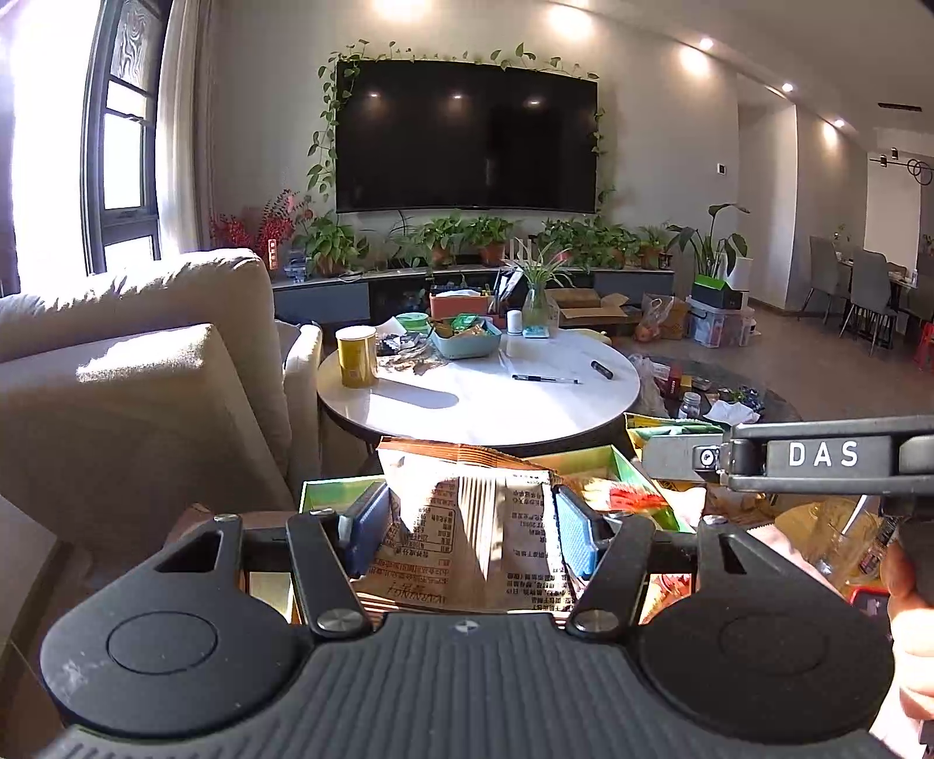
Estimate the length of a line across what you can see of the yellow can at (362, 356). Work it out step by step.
True size: about 8.3 cm
Edges: (338, 358), (376, 356)
Apparent size = sqrt((376 - 338)^2 + (358 - 356)^2) = 38 px
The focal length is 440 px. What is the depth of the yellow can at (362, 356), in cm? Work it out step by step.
Depth = focal length * true size / apparent size = 440 * 8.3 / 38 = 96.1 cm
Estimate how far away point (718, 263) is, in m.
2.67
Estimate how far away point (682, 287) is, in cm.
282.4
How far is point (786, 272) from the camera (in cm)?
330.9
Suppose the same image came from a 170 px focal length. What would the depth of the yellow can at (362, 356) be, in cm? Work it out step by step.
Depth = focal length * true size / apparent size = 170 * 8.3 / 38 = 37.1 cm
